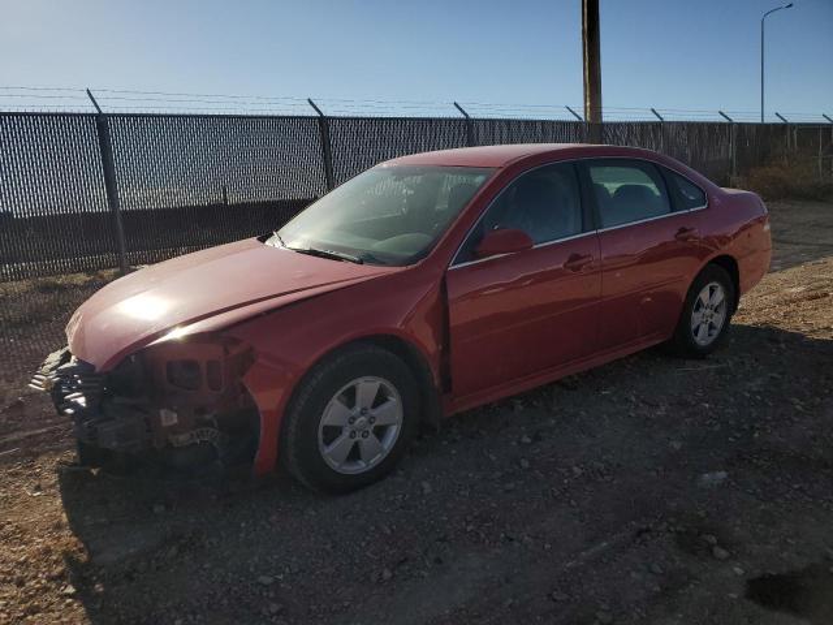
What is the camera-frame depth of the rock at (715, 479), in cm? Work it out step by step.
Opposite edges: (698, 481), (727, 476)
True span across the view: about 14.9 cm
Span in pixels = sqrt((727 - 698)^2 + (481 - 476)^2) = 29 px
Focal length: about 700 px
Distance = focal length * true span / span in pixels = 700 * 14.9 / 29 = 359.7 cm
